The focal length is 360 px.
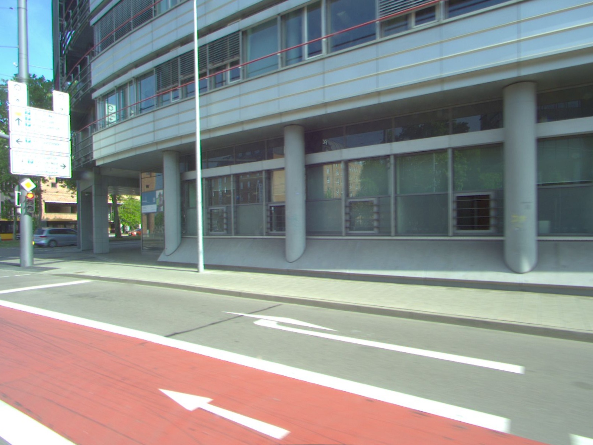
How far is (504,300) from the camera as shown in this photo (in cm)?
684

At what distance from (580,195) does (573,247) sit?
114 cm

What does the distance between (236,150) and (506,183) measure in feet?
29.2

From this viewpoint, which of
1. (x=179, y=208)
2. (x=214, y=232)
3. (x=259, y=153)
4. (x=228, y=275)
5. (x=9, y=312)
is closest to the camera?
(x=9, y=312)

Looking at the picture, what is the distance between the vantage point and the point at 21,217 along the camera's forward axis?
167ft

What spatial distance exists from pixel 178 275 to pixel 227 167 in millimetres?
4181

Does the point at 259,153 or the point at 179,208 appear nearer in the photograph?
the point at 259,153

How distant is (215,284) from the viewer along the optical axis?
951 centimetres

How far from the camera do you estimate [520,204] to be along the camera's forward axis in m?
7.56

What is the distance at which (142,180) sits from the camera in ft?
64.0

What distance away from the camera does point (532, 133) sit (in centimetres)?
754

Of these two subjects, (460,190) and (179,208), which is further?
(179,208)

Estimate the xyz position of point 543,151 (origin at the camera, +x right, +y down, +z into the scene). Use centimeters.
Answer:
(575, -158, 824)

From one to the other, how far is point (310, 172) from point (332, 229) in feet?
6.47

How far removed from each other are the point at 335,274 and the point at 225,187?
6328 millimetres

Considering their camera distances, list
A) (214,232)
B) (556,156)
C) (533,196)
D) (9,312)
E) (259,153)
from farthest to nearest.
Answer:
1. (214,232)
2. (259,153)
3. (556,156)
4. (533,196)
5. (9,312)

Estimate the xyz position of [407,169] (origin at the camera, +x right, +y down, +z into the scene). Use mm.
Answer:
(3098, -1407, 10006)

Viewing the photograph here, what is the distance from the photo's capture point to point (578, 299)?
6680mm

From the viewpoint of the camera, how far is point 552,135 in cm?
779

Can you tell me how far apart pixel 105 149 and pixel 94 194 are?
5772mm

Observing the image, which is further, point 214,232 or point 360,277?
point 214,232

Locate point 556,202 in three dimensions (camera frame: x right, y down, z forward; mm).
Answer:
(5849, -429, 7939)

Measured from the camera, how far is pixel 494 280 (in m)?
7.72
